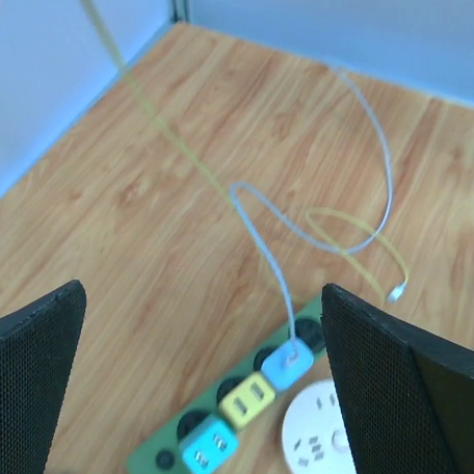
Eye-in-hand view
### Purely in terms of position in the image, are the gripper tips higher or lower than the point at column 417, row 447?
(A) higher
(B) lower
(A) higher

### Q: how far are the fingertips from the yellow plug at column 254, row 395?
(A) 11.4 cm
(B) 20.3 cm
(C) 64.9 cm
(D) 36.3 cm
(B) 20.3 cm

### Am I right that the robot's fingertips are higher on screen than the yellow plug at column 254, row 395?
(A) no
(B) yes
(B) yes

